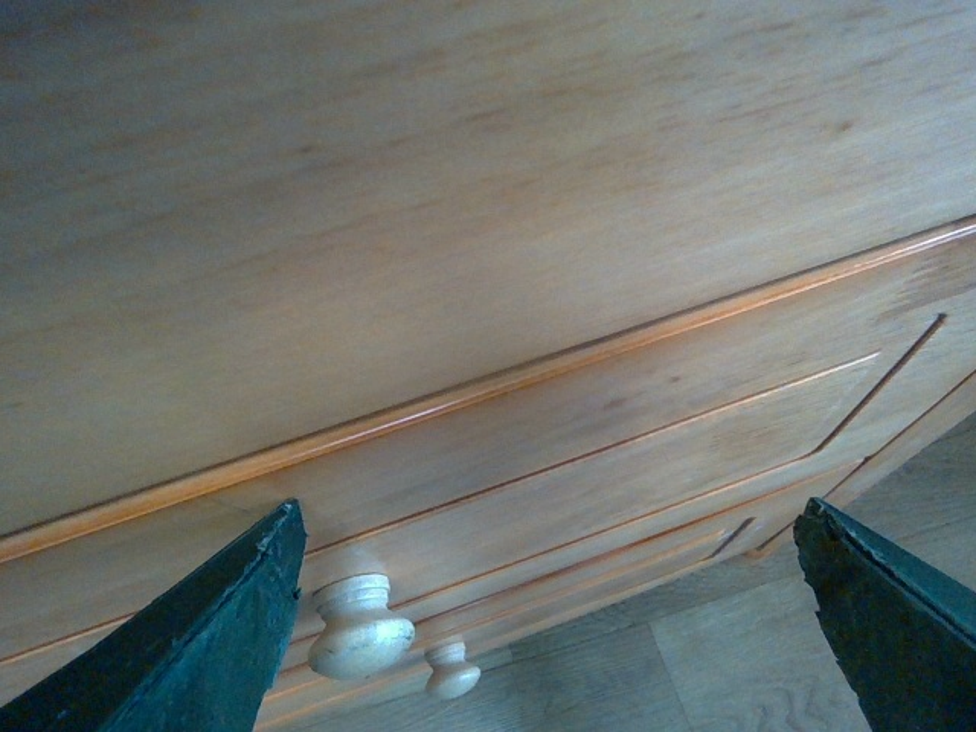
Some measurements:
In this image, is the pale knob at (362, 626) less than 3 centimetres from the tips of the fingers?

No

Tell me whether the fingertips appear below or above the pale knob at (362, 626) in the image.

Above

